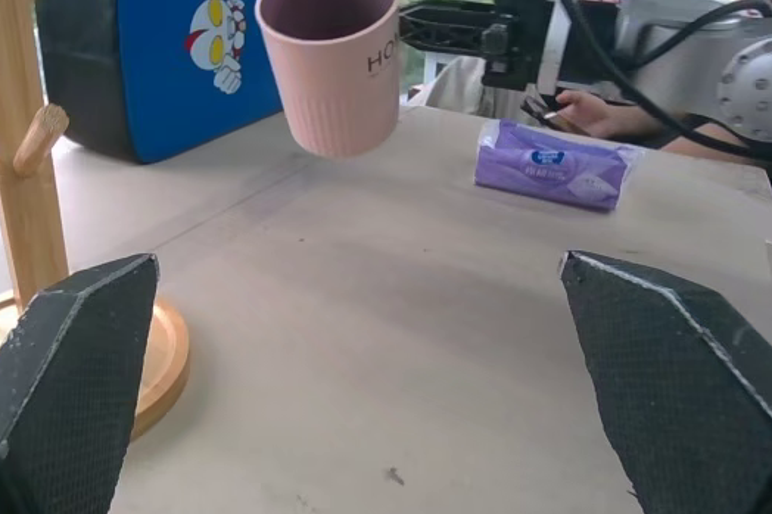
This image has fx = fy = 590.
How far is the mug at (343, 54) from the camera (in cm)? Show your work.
True size: about 6.6 cm
Endpoints: (275, 75), (396, 39)
Size in pixels = sqrt((396 - 275)^2 + (75 - 39)^2) = 126 px
Depth = focal length * true size / size in pixels = 590 * 6.6 / 126 = 30.9 cm
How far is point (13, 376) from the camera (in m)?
0.06
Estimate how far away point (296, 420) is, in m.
0.25
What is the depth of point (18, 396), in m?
0.06
